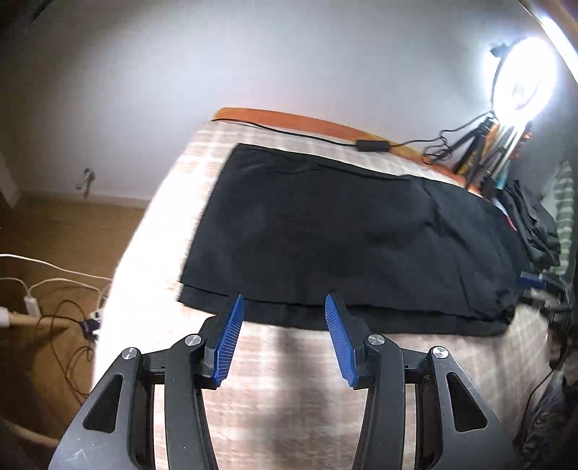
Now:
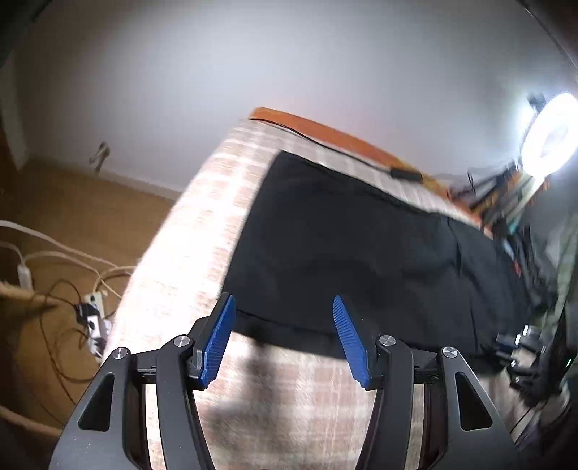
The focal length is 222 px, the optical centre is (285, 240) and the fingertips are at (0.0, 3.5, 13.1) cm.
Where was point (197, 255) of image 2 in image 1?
[165, 248]
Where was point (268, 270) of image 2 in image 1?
[226, 252]
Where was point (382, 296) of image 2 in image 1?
[353, 264]
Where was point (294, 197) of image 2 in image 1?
[250, 183]
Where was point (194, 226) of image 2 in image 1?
[162, 224]
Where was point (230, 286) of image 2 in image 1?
[190, 270]
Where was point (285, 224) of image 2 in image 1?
[240, 208]
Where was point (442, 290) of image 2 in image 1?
[421, 251]
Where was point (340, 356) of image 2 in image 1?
[308, 328]
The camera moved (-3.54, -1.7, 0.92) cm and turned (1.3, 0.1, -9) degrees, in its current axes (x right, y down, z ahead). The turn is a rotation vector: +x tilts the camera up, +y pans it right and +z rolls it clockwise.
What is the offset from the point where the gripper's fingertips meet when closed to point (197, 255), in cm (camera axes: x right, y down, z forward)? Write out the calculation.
Same point in image 1: (165, 248)
Lens distortion: too large to triangulate
Estimated depth ≈ 15.4 cm
Right of the camera ≈ -6.5 cm
Down from the camera ≈ 1.1 cm
From the fingertips = (right, down, depth) - fingertips = (-6.5, 1.1, 15.4) - (0.0, 3.5, 13.1) = (-6.5, -2.4, 2.3) cm
Between the fingers? no
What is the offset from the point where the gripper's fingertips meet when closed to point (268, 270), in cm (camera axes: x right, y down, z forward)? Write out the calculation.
Same point in image 1: (226, 252)
Lens distortion: small
Without the rotation = (226, 252) rotated by (-1.3, -0.1, 9) degrees = (224, 248)
Disparity in x = 224 - 268 = -44 px
Pixels from centre = 224 - 285 = -61 px
Depth = (focal length * move right - pixels from centre * move ahead) / disparity = (222 * (-3.54) - (-61) * 0.92) / (-44) = (-785.88 - (-56.12)) / (-44) = -729.76 / (-44) = 16.6 cm
Right of the camera = (x - centre x) * depth / focal length = (268 - 285) * 16.6 / 222 = -1.3 cm
Down from the camera = (y - centre y) * depth / focal length = (270 - 240) * 16.6 / 222 = 2.2 cm
From the fingertips = (right, down, depth) - fingertips = (-1.3, 2.2, 16.6) - (0.0, 3.5, 13.1) = (-1.3, -1.3, 3.5) cm
Between the fingers? no
